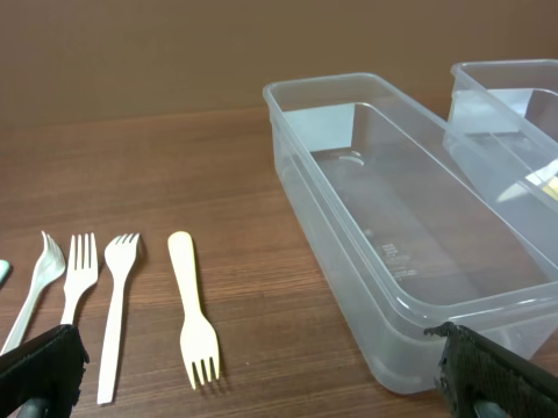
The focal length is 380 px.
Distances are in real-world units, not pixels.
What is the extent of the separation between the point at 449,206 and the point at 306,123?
0.181 meters

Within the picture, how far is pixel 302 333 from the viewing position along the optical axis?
0.906 feet

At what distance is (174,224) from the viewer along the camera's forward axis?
0.376m

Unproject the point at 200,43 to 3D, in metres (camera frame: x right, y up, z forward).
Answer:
(-0.112, 0.235, 0.530)

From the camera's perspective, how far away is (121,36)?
19.96 inches

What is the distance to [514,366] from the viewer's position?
72mm

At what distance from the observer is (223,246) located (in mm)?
349

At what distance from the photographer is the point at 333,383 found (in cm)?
24.6

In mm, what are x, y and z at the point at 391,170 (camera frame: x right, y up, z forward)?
(123, 43, 419)

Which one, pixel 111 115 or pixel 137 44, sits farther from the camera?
pixel 111 115

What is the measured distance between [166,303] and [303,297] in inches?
4.32

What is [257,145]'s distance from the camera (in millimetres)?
498

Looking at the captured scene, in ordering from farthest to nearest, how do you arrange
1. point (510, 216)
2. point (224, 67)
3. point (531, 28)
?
point (531, 28) → point (224, 67) → point (510, 216)

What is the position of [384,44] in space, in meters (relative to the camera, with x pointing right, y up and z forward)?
(0.159, 0.250, 0.578)

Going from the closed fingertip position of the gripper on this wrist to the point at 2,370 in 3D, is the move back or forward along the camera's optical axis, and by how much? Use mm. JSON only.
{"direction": "back", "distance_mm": 28}

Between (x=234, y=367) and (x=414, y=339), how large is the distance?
12.4 cm

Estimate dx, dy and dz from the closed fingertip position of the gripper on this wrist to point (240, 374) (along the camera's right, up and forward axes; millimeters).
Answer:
(-22, -77, 156)

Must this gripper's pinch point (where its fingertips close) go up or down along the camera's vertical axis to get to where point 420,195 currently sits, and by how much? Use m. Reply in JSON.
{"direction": "up", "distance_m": 0.047}

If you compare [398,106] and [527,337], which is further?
[398,106]

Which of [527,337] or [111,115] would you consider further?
[111,115]

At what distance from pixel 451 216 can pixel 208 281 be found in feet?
0.720

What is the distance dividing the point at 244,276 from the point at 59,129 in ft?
1.385

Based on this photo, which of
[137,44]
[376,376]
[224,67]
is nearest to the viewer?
[376,376]

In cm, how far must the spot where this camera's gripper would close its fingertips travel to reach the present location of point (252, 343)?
18.7

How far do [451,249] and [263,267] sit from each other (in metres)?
0.168

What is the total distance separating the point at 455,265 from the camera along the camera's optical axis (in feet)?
1.070

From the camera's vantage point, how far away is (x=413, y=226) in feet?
1.201
